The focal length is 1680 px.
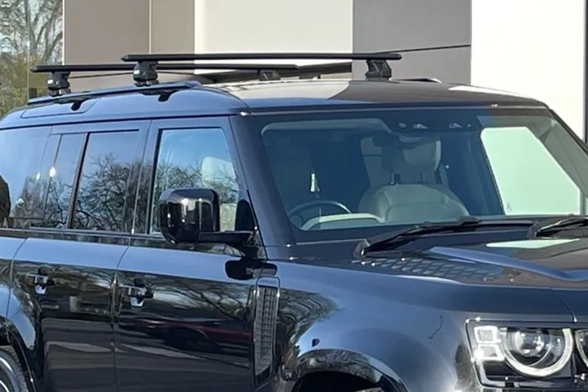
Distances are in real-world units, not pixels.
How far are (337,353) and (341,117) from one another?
54.0 inches

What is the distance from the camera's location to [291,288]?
20.9ft

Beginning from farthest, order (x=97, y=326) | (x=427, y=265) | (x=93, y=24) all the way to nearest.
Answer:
(x=93, y=24)
(x=97, y=326)
(x=427, y=265)

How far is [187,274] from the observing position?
6967 mm

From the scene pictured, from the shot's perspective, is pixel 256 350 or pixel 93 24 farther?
pixel 93 24

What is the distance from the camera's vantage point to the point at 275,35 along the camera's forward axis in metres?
17.8

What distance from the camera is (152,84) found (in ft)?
25.7

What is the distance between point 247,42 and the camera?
1811 centimetres

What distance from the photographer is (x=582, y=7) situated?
49.7 ft

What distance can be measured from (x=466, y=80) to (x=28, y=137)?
6.37m

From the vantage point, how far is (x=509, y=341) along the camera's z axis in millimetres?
5507

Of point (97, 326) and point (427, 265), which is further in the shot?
point (97, 326)

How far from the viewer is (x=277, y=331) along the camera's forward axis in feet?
20.9

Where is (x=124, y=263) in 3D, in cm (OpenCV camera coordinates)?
(-74, 30, 740)

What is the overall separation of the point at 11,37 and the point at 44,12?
0.91 metres

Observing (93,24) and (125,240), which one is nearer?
(125,240)

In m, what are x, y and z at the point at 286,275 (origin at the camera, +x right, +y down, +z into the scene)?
(-0.03, 0.31, 6.44)

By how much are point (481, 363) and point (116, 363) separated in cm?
231

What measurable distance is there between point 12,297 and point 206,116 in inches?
65.5

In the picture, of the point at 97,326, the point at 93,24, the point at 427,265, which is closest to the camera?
the point at 427,265

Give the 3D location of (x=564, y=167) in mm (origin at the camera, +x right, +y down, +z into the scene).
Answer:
(1205, -128, 7419)

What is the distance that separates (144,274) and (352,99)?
116 cm

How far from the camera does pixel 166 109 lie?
751cm
